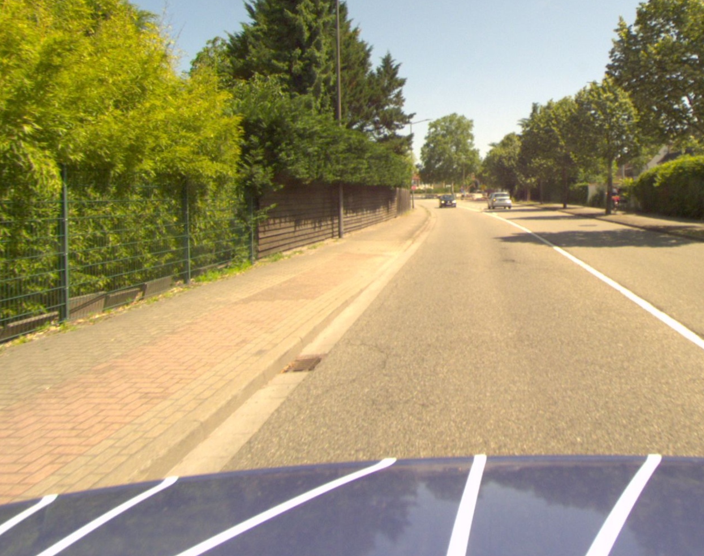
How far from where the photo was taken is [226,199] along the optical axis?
425 inches

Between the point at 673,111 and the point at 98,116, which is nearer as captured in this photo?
the point at 98,116

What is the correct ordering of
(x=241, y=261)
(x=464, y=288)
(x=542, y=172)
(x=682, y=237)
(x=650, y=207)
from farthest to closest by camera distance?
(x=542, y=172)
(x=650, y=207)
(x=682, y=237)
(x=241, y=261)
(x=464, y=288)

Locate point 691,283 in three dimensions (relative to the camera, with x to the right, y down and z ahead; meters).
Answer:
(5.69, 0.18, 7.71)

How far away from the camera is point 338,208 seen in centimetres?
1791

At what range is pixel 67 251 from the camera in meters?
7.23

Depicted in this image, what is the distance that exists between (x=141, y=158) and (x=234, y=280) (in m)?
2.99

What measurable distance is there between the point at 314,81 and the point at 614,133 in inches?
601

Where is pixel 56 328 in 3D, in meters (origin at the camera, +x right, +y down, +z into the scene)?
(-3.22, 0.50, 7.14)

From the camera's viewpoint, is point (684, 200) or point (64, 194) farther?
point (684, 200)

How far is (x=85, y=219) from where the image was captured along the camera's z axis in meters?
7.57

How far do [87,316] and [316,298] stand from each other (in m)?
2.86

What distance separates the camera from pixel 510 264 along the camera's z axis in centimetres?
1118

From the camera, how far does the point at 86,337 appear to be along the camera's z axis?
7042mm

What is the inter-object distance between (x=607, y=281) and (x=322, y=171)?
26.3ft

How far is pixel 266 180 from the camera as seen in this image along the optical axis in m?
11.0

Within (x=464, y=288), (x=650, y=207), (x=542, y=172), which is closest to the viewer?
(x=464, y=288)

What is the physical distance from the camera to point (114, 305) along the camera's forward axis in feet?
29.7

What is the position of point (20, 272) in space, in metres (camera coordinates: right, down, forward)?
(-3.54, -0.15, 6.96)

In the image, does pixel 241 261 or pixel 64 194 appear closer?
pixel 64 194

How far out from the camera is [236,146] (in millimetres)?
10546

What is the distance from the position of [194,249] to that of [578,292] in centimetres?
661

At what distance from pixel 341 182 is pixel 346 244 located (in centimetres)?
199
